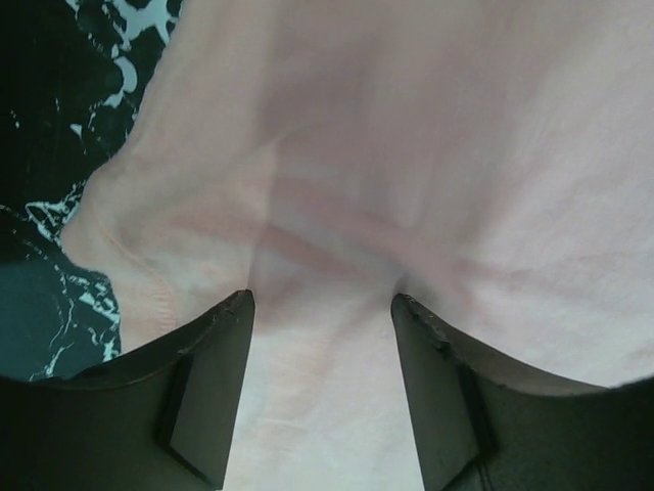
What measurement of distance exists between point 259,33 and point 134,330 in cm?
13.5

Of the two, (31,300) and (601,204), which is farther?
(31,300)

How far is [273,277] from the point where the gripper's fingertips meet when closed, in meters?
0.02

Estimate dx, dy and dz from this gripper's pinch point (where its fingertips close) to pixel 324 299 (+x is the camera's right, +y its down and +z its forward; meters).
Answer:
(0.000, 0.000, 0.008)

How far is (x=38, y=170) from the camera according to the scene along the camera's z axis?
0.14 metres

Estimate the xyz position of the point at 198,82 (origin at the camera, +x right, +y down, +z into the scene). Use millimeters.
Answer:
(-41, -52, 124)

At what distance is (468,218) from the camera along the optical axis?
13.5cm

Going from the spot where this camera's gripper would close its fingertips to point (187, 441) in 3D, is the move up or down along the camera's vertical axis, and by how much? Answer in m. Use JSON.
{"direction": "down", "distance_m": 0.020}

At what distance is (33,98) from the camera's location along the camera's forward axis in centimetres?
13.3

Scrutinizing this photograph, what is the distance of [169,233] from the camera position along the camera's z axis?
152 millimetres

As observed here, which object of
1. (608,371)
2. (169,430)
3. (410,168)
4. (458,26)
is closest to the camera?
(169,430)

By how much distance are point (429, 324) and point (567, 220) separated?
64 mm

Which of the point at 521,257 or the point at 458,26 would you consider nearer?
the point at 458,26

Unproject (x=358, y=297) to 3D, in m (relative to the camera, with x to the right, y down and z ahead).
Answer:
(0.012, 0.019, 0.155)

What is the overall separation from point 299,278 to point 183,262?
1.84 inches

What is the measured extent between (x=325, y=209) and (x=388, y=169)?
2.6 cm

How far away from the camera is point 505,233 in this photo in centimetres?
13.6

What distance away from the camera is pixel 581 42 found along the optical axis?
107mm

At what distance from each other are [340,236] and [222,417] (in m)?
0.07

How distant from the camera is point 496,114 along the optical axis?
0.388ft

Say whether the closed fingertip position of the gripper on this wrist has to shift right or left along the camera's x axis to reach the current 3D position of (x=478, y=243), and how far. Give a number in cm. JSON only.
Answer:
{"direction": "right", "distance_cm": 5.4}

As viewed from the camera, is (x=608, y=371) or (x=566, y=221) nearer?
(x=566, y=221)

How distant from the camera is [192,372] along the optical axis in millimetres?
83

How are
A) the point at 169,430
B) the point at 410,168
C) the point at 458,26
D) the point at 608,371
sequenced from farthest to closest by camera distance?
the point at 608,371
the point at 410,168
the point at 458,26
the point at 169,430

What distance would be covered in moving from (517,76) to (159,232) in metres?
0.13

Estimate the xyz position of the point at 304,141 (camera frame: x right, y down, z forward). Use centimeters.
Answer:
(-0.8, -3.5, 12.9)

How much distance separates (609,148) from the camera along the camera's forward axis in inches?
4.68
